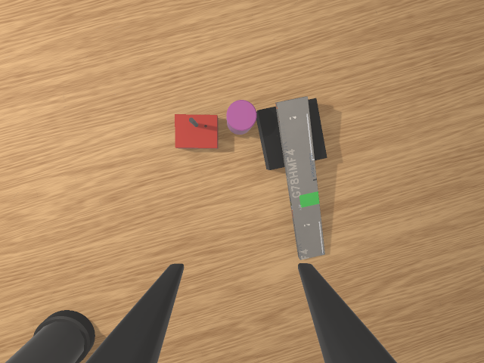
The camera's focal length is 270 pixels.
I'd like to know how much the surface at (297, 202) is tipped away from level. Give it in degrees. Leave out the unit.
13

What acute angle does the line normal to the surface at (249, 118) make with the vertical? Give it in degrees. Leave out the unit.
0

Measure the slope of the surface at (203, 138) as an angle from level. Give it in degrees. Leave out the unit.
0

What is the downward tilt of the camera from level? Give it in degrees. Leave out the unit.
84

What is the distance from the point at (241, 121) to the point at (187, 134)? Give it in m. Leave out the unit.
0.09

